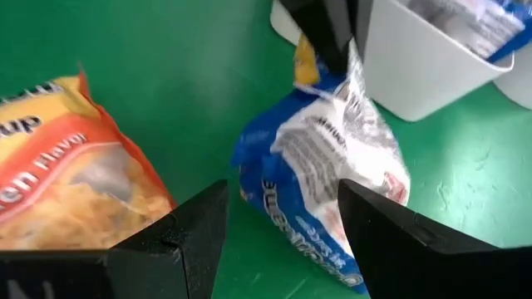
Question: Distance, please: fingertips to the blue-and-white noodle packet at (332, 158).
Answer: ~2.2 cm.

